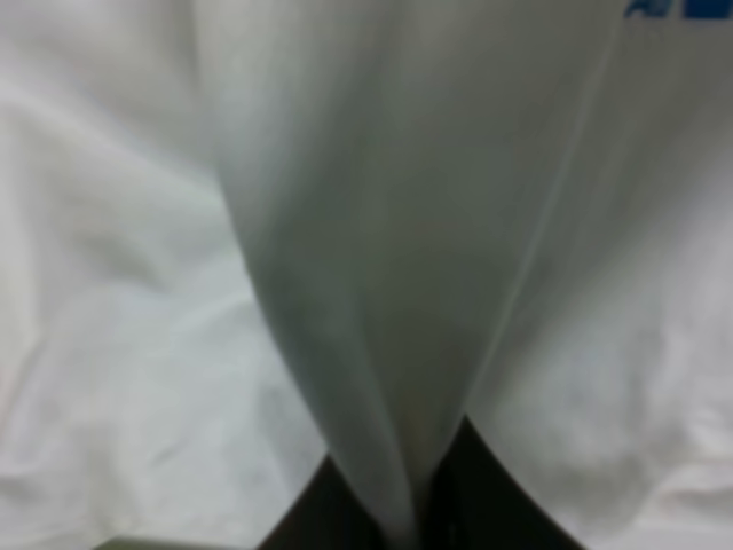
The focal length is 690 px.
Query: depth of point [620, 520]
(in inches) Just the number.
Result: 8.0
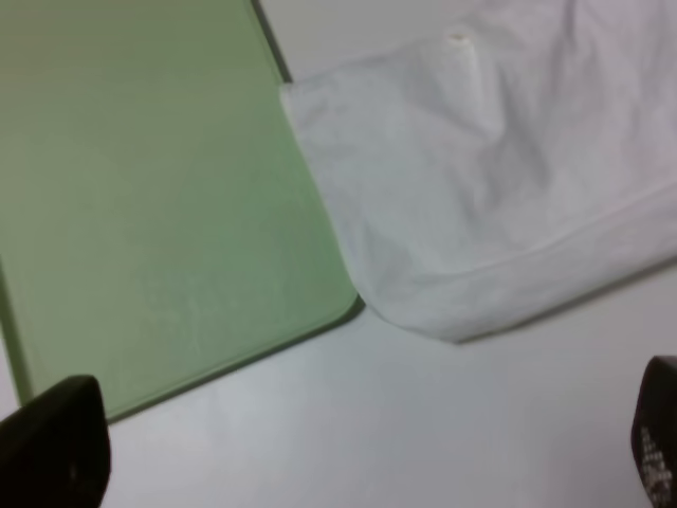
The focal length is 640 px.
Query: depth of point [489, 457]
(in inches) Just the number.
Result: 16.4
